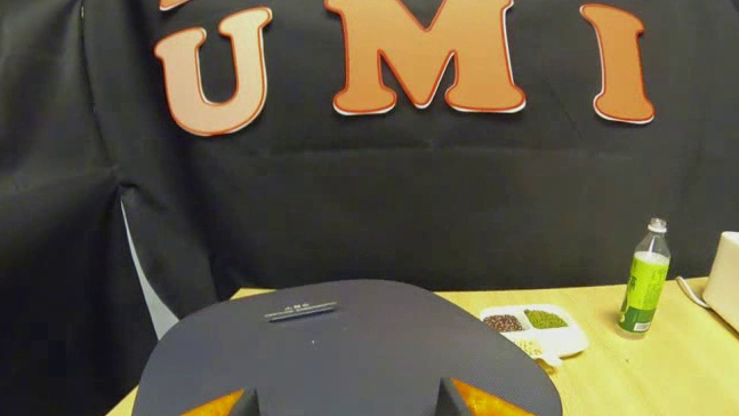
> Roughly how far is the rice cooker @ x=340, y=400 from the point at x=489, y=319 in the actual scene in metres? Just the number.
0.466
> How do the point at x=415, y=122 and the rice cooker @ x=340, y=400 compare, which is closer to the camera?
rice cooker @ x=340, y=400
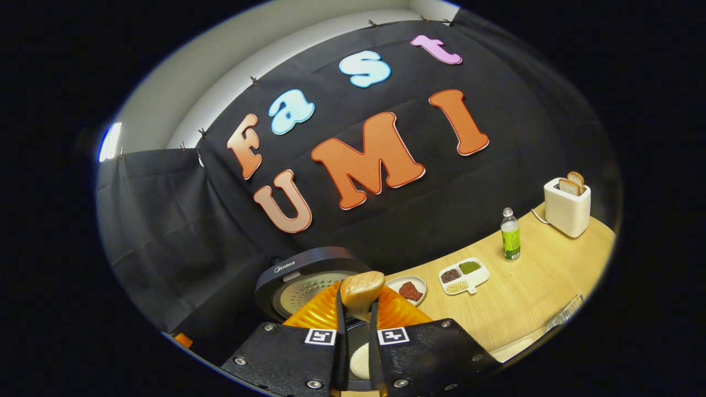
> Roughly how far is the divided dish @ x=464, y=274 from the round plate @ x=407, y=289 in the actual scene in metres? Just the number.
0.216
> How do the point at x=285, y=250 and the round plate @ x=407, y=289 compare, which is closer to the camera?
round plate @ x=407, y=289
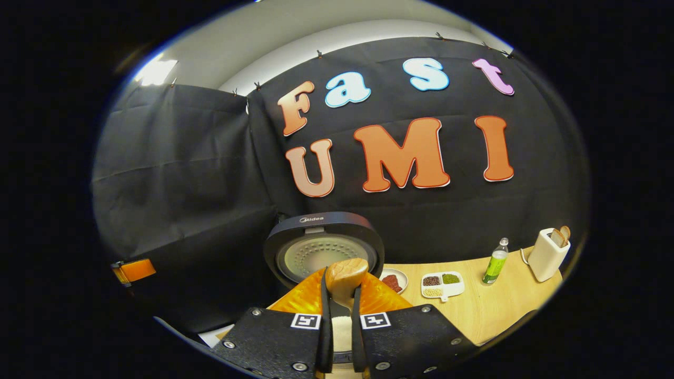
> Roughly how far is the raised rice cooker lid @ x=322, y=247 from the point at x=308, y=193 in the actual scene in metres? Just the number.
0.647
> How do the point at x=414, y=285 and the raised rice cooker lid @ x=322, y=247 compare, which is closer to the camera?
raised rice cooker lid @ x=322, y=247
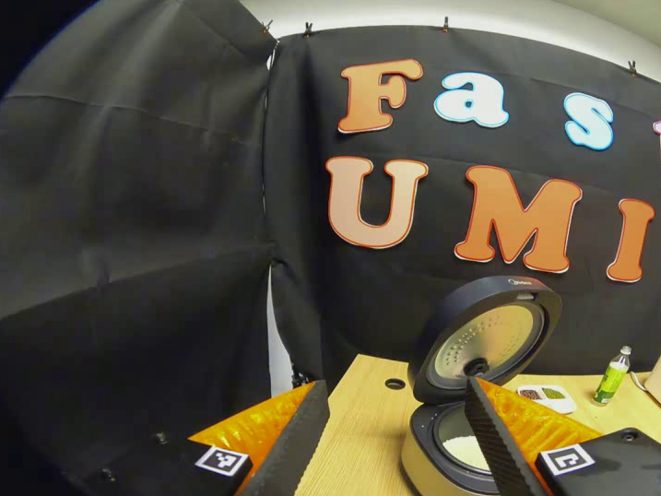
> Roughly how far is the cream rice cooker @ x=447, y=466 from the point at x=627, y=386 in the actual scene in metres? Just the number.
0.818
> How do the point at x=612, y=350 and the cream rice cooker @ x=447, y=466 compare, which is closer to the camera?
cream rice cooker @ x=447, y=466
